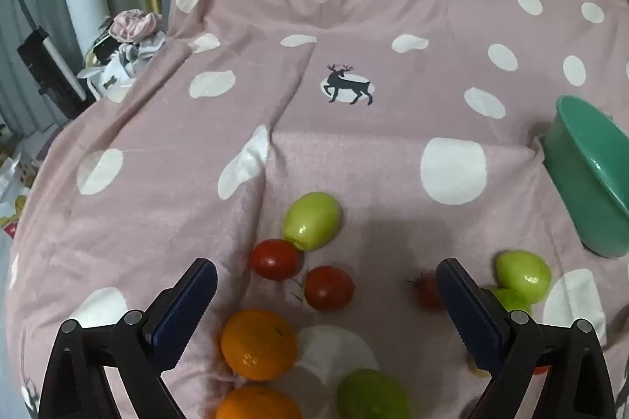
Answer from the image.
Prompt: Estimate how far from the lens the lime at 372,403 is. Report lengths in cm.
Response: About 9.9 cm

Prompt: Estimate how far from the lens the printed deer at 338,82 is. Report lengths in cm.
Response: About 33.7 cm

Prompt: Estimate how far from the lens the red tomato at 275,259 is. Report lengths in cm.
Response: About 16.4 cm

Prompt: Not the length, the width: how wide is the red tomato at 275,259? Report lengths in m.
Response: About 0.034 m

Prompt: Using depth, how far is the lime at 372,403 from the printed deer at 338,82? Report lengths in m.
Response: About 0.340 m

